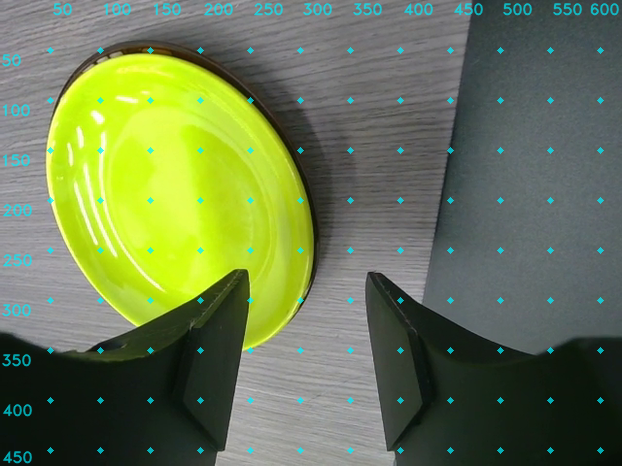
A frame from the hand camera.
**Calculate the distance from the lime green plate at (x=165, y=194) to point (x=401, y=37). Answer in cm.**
Approximately 13.4 cm

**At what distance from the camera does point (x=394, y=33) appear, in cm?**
Approximately 14.2 cm

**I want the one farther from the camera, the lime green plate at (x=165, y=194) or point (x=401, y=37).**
The lime green plate at (x=165, y=194)

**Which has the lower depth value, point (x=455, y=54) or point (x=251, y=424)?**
Point (x=455, y=54)

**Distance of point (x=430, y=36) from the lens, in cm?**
Approximately 13.9 cm

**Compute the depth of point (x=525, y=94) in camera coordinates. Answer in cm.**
Approximately 13.5 cm

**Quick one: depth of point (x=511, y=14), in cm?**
Approximately 12.8 cm

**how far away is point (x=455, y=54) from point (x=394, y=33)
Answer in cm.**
Approximately 2.4 cm

